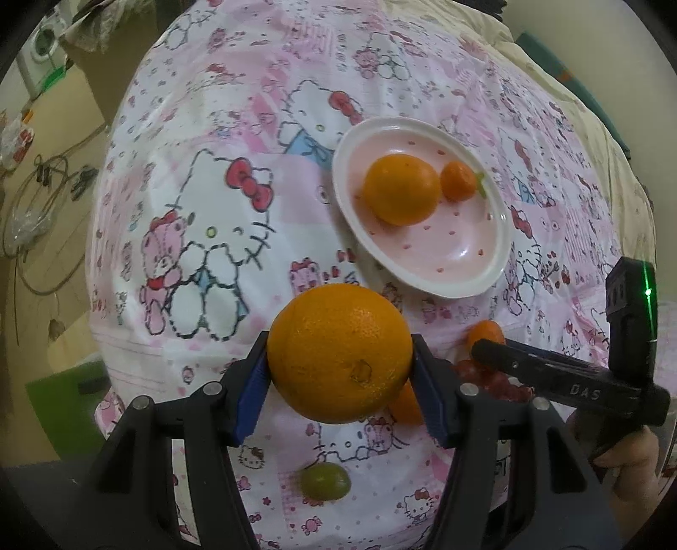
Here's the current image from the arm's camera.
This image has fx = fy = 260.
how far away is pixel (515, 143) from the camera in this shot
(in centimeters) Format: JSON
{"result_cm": 32.5}
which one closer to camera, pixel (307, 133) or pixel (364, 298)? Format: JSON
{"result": "pixel (364, 298)"}
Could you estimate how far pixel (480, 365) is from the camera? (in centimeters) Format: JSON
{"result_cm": 18.8}
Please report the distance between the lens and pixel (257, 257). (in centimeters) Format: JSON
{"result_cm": 16.6}
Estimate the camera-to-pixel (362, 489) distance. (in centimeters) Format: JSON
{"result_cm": 13.9}
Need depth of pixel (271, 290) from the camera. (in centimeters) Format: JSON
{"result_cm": 16.4}
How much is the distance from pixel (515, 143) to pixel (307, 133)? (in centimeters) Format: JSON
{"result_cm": 35.1}
